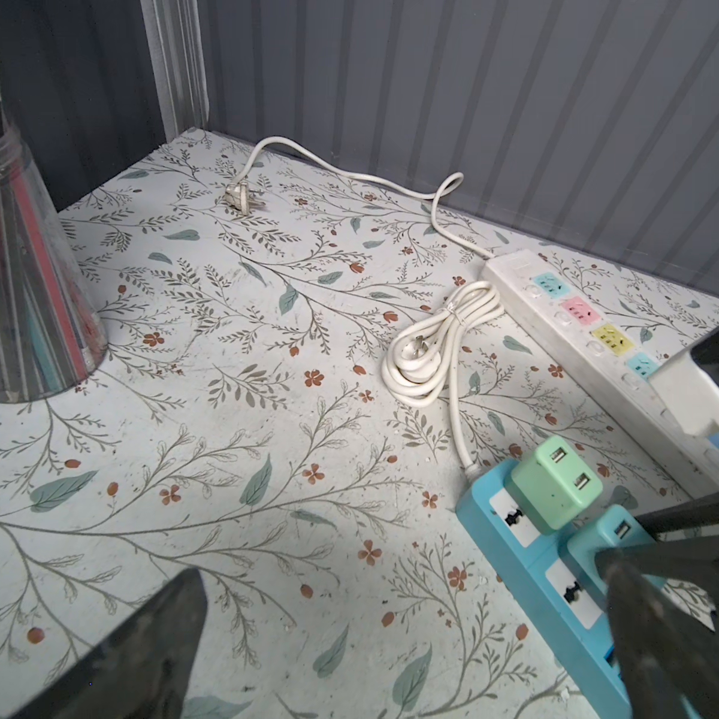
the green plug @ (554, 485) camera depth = 23.1 cm.
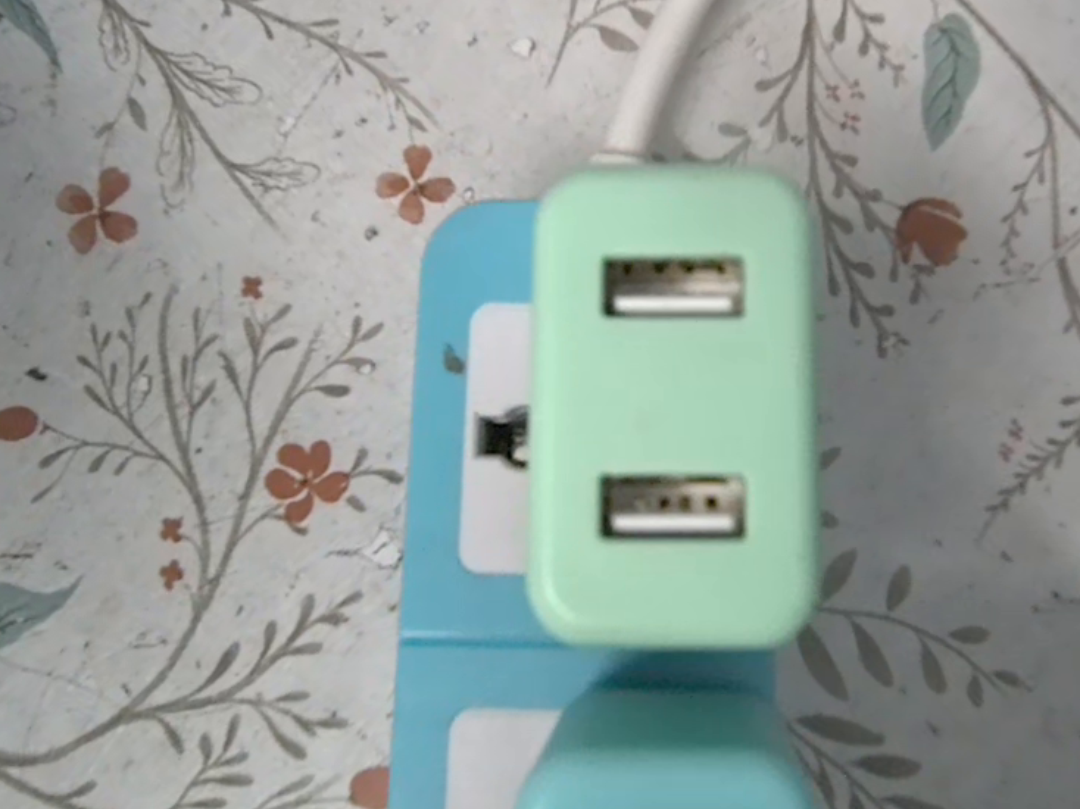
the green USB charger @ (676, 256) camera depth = 8.8 cm.
